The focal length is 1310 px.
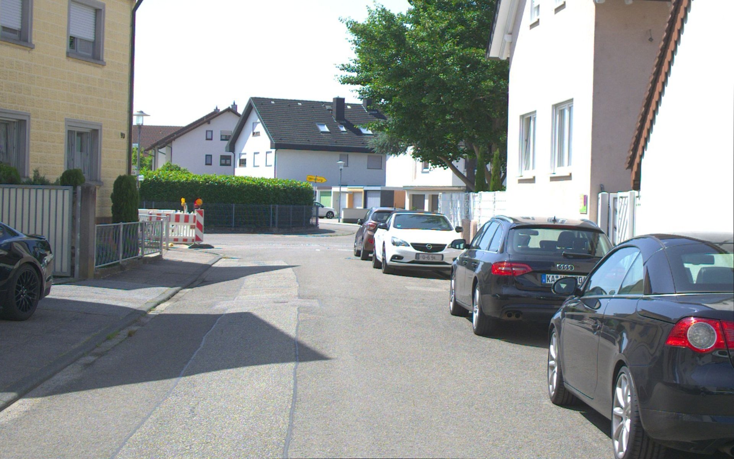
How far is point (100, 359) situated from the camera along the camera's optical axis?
520 inches

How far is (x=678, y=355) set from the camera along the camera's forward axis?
23.0 feet

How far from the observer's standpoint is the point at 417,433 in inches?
346

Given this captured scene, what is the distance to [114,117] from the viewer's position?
31.5 metres

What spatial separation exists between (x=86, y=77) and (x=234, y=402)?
21.3 metres

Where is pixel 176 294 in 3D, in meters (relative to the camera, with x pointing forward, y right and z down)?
(21.90, -3.15, 1.15)

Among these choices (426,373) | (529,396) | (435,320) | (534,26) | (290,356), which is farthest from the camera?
(534,26)

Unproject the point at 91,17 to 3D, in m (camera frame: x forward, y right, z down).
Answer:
(30.55, -6.36, -4.80)

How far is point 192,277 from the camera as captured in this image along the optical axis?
26726mm

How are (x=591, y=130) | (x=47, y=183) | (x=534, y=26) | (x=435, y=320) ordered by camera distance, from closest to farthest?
(x=435, y=320), (x=591, y=130), (x=47, y=183), (x=534, y=26)

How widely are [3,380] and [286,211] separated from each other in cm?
5033

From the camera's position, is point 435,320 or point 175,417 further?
point 435,320

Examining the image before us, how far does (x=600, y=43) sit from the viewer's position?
2227cm

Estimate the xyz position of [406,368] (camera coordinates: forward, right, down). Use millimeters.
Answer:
(12118, 393, 1323)

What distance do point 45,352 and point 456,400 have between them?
4.82 meters

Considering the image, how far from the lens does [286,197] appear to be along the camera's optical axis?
2405 inches

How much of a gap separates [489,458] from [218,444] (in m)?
1.69

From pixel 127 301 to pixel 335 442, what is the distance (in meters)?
11.4

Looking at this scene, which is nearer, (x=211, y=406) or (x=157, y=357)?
(x=211, y=406)

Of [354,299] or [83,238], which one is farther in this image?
[83,238]

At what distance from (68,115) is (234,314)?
1255 centimetres

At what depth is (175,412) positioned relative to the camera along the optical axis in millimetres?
9578

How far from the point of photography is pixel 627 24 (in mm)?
21824
